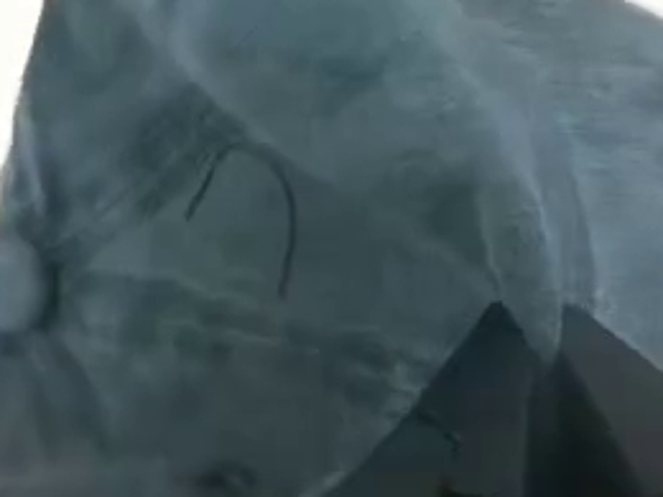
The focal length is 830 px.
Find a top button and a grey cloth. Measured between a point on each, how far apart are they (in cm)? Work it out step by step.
Top button: at (6, 284), depth ≈ 15.5 cm
Grey cloth: at (368, 133), depth ≈ 14.5 cm
Difference in the image plane ≈ 7.5 cm
Depth difference = 15.5 - 14.5 = 1.0 cm
Straight-line distance = √(difference in the image plane² + depth difference²) = √(7.5² + 1.0²) = 7.6 cm
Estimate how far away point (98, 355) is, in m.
0.15
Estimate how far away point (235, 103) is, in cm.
15.2
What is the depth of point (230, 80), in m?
0.15
